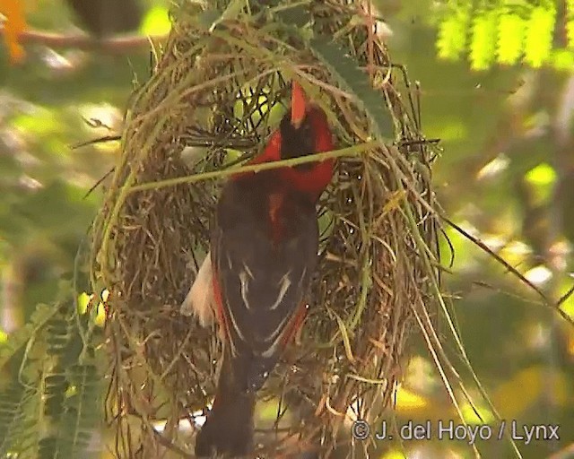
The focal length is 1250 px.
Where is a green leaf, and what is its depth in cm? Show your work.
Location: (355, 85)
Endpoints: (317, 38), (394, 135)
Span in pixels = sqrt((394 - 317)**2 + (135 - 38)**2) = 124 px
Actual span ~ 4.6 cm
Depth = focal length * actual span / span in pixels = 1250 * 4.6 / 124 = 46.4 cm
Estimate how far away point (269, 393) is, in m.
0.587
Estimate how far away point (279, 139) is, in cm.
56.1
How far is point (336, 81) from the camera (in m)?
0.468
